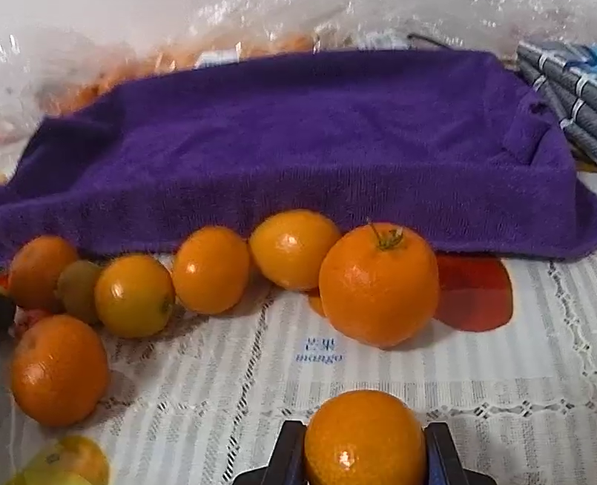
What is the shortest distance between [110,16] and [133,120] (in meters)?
0.239

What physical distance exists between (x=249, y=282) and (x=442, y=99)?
21.1 cm

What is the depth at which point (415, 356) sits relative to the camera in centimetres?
15.3

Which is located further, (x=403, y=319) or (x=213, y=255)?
(x=213, y=255)

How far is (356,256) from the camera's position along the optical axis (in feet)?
0.489

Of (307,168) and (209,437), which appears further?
(307,168)

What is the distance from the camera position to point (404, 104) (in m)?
0.316

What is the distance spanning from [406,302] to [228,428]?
0.072m

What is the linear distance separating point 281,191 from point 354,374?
0.084 meters

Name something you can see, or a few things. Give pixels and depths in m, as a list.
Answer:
- loose orange [363,454]: 0.094 m

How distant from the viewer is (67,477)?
0.432 feet

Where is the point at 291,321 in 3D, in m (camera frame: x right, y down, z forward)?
(-0.003, 0.031, 0.176)

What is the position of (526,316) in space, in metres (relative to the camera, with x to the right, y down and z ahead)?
(0.087, 0.026, 0.157)

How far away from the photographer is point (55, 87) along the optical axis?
0.399 m

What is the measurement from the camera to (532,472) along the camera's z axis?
0.109 m

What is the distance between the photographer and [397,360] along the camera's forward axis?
0.153 metres

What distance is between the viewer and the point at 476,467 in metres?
0.115

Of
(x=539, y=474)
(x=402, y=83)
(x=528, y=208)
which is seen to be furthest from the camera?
(x=402, y=83)
